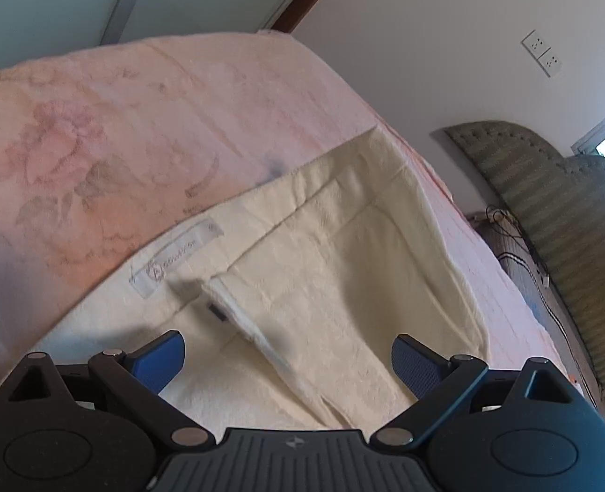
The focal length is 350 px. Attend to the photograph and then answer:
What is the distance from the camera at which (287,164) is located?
12.64 inches

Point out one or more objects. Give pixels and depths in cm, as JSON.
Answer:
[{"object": "sewn label", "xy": [176, 258], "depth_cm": 19.5}, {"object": "green padded headboard", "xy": [578, 239], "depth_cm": 113.2}, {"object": "double wall socket", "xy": [543, 54], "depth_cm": 92.4}, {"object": "pink bedspread", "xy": [86, 127], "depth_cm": 18.9}, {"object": "cream pants", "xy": [321, 277], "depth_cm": 24.0}]

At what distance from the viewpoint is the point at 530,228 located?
1.213 metres

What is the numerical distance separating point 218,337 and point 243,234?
2.92 inches

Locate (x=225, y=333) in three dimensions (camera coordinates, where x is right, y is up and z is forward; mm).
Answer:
(-43, -49, 189)

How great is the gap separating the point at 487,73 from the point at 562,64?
33.3 cm

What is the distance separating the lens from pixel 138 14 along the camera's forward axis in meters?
0.605

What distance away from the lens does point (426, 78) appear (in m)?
1.162

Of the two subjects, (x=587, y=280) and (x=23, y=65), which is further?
(x=587, y=280)

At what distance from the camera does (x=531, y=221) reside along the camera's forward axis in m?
1.199

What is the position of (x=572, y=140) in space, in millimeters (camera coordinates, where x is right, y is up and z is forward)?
(1066, 420, 1024)

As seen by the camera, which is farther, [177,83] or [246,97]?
[246,97]

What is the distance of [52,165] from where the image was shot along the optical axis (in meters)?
0.162

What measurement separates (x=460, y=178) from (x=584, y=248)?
65.0cm

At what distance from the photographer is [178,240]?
20.1 centimetres

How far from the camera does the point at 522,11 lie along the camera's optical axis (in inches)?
34.43

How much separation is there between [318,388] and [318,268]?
0.266ft

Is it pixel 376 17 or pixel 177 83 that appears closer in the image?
pixel 177 83
